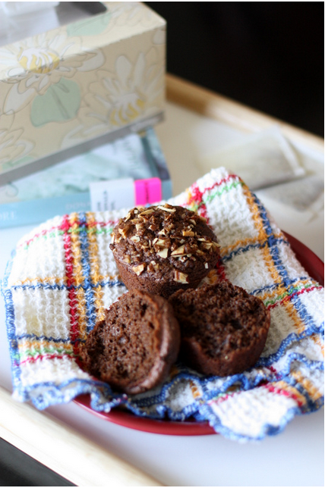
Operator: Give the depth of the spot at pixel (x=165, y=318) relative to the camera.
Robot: Around 45 cm.
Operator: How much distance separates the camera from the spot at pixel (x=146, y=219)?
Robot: Around 51 cm.
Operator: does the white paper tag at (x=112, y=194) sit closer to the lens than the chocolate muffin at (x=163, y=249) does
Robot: no
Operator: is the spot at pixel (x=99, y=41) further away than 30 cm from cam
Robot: yes
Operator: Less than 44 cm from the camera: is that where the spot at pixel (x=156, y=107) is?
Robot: no
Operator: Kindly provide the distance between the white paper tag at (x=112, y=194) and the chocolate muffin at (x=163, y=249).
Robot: Around 12 cm.
